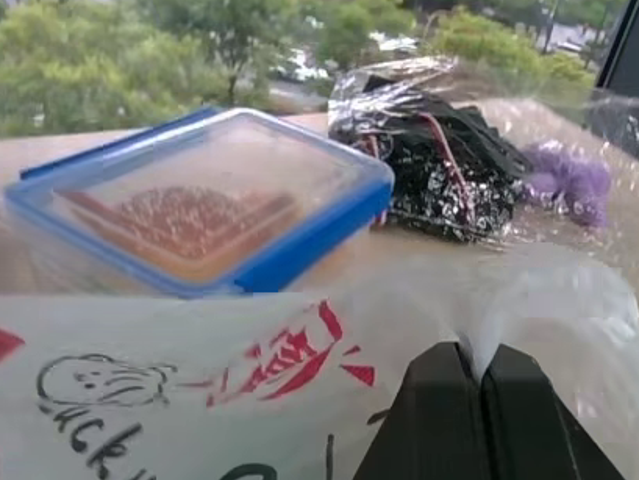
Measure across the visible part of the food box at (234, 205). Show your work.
Physical span ≈ 20.6 cm
Endpoints: (33, 260), (385, 165)
Apparent span = √((385 - 33)² + (260 - 165)²) = 365 px
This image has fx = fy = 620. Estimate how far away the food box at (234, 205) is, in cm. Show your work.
Depth = focal length × physical span / apparent span = 620 × 20.6 / 365 = 35.0 cm
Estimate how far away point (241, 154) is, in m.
0.374
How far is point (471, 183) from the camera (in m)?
0.476
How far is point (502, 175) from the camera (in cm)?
48.6
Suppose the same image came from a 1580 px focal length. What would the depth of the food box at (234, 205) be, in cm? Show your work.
Depth = focal length × physical span / apparent span = 1580 × 20.6 / 365 = 89.2 cm
